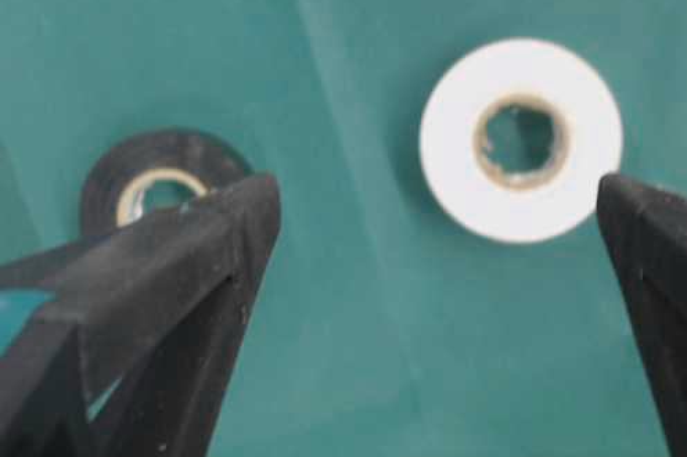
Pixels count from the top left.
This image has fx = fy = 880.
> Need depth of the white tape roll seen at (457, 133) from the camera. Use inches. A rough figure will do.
13 in.
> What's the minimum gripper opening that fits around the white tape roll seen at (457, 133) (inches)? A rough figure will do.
3 in.
